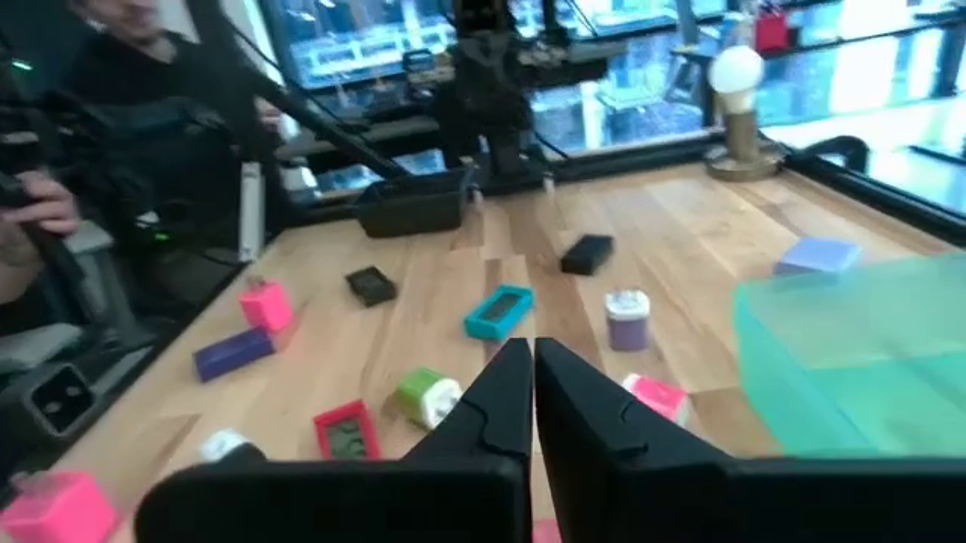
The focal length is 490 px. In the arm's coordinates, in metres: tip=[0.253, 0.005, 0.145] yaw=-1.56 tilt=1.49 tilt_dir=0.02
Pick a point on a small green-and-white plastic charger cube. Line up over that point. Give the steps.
Small green-and-white plastic charger cube: at (427, 392)
Spot straight below the gripper: below the picture
Error right in the picture: about -0.077 m
Error up in the picture: about 0.159 m
Picture right, in the arm's axes = (cos(yaw), sin(yaw)) = (cos(-1.56), sin(-1.56)) = (0.011, -1.000)
Picture up, in the arm's axes = (-sin(yaw), cos(yaw)) = (1.000, 0.011)
Move = error right * picture right + error up * picture up = -0.077 * (0.011, -1.000) + 0.159 * (1.000, 0.011) = (0.158, 0.079) m
Goal = tip + move = (0.253, 0.005) + (0.158, 0.079) = (0.411, 0.084) m
Distance to move = sqrt(0.158^2 + 0.079^2) = 0.177 m
Lined up already (within 0.02 m)? 0.177 >= 0.02, so no
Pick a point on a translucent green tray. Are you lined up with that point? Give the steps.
Translucent green tray: at (850, 337)
Spot straight below the gripper: below the picture
Error right in the picture: about 0.191 m
Error up in the picture: about 0.166 m
Picture right, in the arm's axes = (cos(yaw), sin(yaw)) = (cos(-1.56), sin(-1.56)) = (0.011, -1.000)
Picture up, in the arm's axes = (-sin(yaw), cos(yaw)) = (1.000, 0.011)
Move = error right * picture right + error up * picture up = 0.191 * (0.011, -1.000) + 0.166 * (1.000, 0.011) = (0.168, -0.189) m
Goal = tip + move = (0.253, 0.005) + (0.168, -0.189) = (0.421, -0.184) m
Distance to move = sqrt(0.168^2 + (-0.189)^2) = 0.253 m
Lined up (within 0.02 m)? 0.253 >= 0.02, so no
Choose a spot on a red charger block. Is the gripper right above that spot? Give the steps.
Red charger block: at (62, 512)
Spot straight below the gripper: below the picture
Error right in the picture: about -0.276 m
Error up in the picture: about 0.096 m
Picture right, in the arm's axes = (cos(yaw), sin(yaw)) = (cos(-1.56), sin(-1.56)) = (0.011, -1.000)
Picture up, in the arm's axes = (-sin(yaw), cos(yaw)) = (1.000, 0.011)
Move = error right * picture right + error up * picture up = -0.276 * (0.011, -1.000) + 0.096 * (1.000, 0.011) = (0.093, 0.277) m
Goal = tip + move = (0.253, 0.005) + (0.093, 0.277) = (0.346, 0.282) m
Distance to move = sqrt(0.093^2 + 0.277^2) = 0.292 m
Lined up (within 0.02 m)? 0.292 >= 0.02, so no
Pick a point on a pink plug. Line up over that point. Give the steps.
Pink plug: at (266, 308)
Spot straight below the gripper: below the picture
Error right in the picture: about -0.254 m
Error up in the picture: about 0.316 m
Picture right, in the arm's axes = (cos(yaw), sin(yaw)) = (cos(-1.56), sin(-1.56)) = (0.011, -1.000)
Picture up, in the arm's axes = (-sin(yaw), cos(yaw)) = (1.000, 0.011)
Move = error right * picture right + error up * picture up = -0.254 * (0.011, -1.000) + 0.316 * (1.000, 0.011) = (0.313, 0.257) m
Goal = tip + move = (0.253, 0.005) + (0.313, 0.257) = (0.566, 0.262) m
Distance to move = sqrt(0.313^2 + 0.257^2) = 0.405 m
Lined up already (within 0.02 m)? 0.405 >= 0.02, so no
